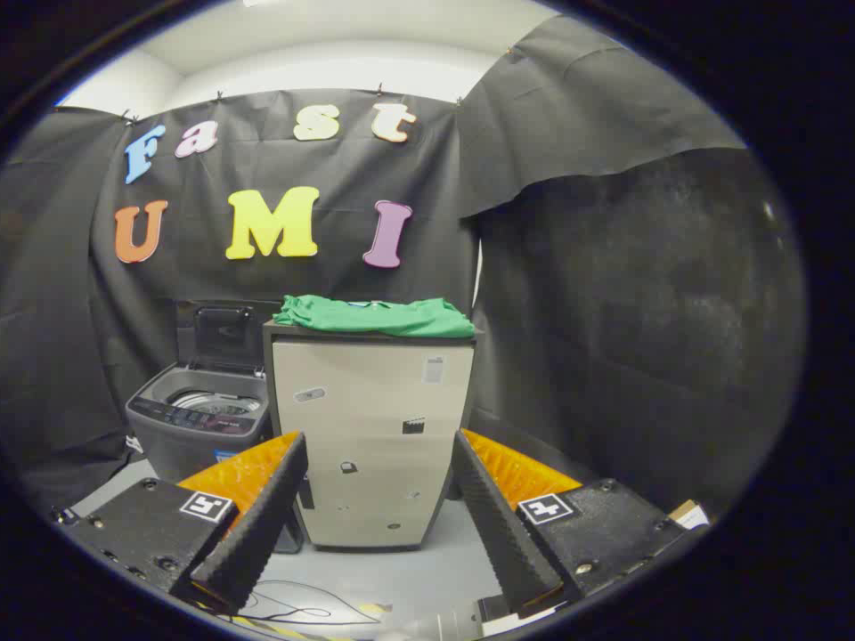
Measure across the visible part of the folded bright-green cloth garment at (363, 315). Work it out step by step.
Real span ≈ 34.7 cm
Opposite edges: (275, 313), (468, 319)
Span in the image = √((468 − 275)² + (319 − 313)²) = 193 px
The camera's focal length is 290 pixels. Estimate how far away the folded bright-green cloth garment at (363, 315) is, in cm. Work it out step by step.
Depth = focal length × real span ÷ span in the image = 290 × 34.7 ÷ 193 = 52.1 cm
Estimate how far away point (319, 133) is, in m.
0.878
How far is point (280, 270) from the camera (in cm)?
100.8
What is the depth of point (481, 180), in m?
0.821
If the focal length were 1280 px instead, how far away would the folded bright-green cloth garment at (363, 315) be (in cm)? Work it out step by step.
Depth = focal length × real span ÷ span in the image = 1280 × 34.7 ÷ 193 = 230.1 cm
